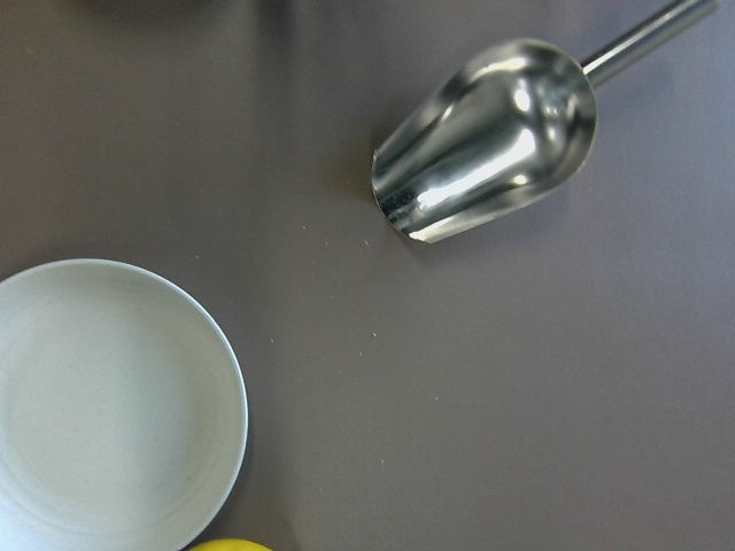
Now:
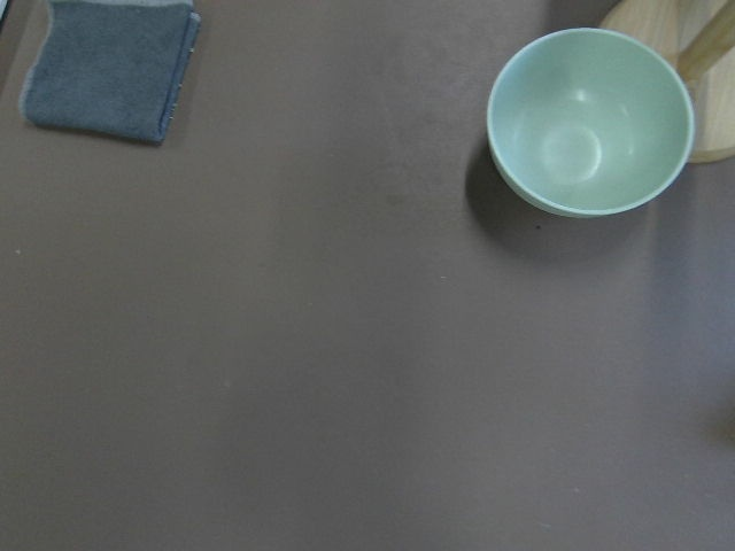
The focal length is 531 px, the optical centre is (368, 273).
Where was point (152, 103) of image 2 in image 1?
out of view
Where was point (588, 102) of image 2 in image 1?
out of view
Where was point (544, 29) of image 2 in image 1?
out of view
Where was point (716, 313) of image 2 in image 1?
[325, 59]
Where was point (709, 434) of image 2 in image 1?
[322, 182]
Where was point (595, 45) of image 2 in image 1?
out of view
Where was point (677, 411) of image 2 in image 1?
[290, 164]
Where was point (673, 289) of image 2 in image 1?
[281, 38]
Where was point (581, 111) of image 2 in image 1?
out of view
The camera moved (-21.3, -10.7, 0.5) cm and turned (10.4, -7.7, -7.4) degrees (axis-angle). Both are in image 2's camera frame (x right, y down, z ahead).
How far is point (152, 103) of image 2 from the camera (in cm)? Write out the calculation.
Same point in image 1: out of view, so can't triangulate
Depth ≈ 42.8 cm
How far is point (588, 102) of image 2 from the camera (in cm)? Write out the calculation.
Same point in image 1: out of view, so can't triangulate
Depth ≈ 39.5 cm
